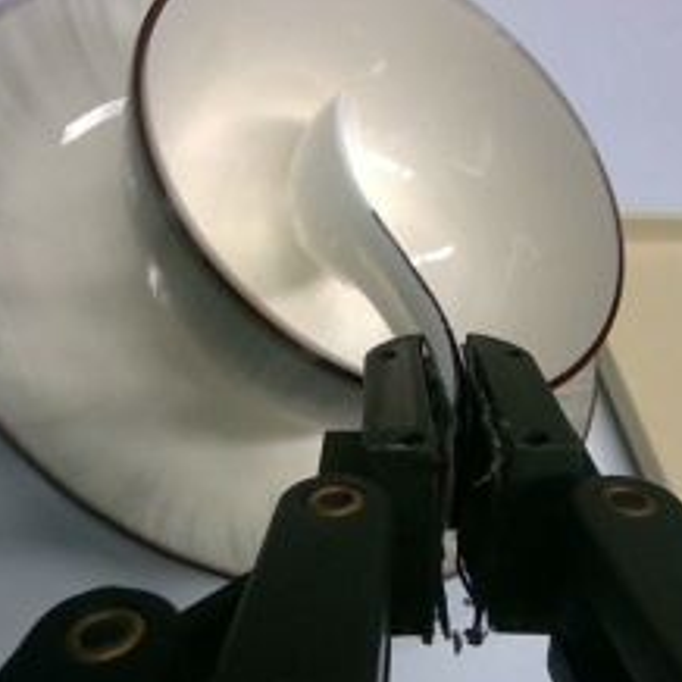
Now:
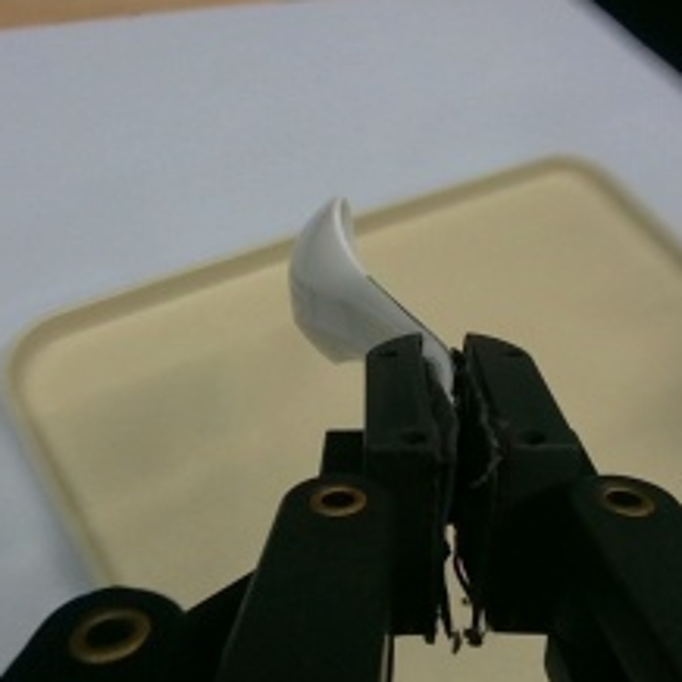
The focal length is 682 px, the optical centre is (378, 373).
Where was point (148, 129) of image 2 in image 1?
[619, 52]
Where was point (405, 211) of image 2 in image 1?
out of view
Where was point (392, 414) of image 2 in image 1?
on the gripper
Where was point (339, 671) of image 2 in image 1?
on the gripper
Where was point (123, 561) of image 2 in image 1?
hidden
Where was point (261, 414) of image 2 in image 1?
out of view
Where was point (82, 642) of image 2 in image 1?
on the gripper
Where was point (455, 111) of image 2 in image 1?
out of view
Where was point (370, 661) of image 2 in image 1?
on the gripper
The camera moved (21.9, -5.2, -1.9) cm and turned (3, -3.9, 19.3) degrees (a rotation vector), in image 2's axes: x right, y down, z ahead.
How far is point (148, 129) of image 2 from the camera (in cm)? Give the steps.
In image 1: (619, 52)
Lens distortion: small
With the camera's turn undone = (619, 52) rotated by (-3, 3.9, -19.3) degrees = (550, 20)
Disparity in x = 550 - 148 = 402 px
Pixels from centre = 550 - 378 = 172 px
Depth = (focal length * move right - pixels from centre * move ahead) / disparity = (682 * 21.9 - 172 * (-1.9)) / 402 = (14935.8 - (-326.8)) / 402 = 15262.6 / 402 = 38.0 cm
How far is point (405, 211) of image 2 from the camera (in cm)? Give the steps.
In image 1: out of view, so can't triangulate
Depth ≈ 38.1 cm
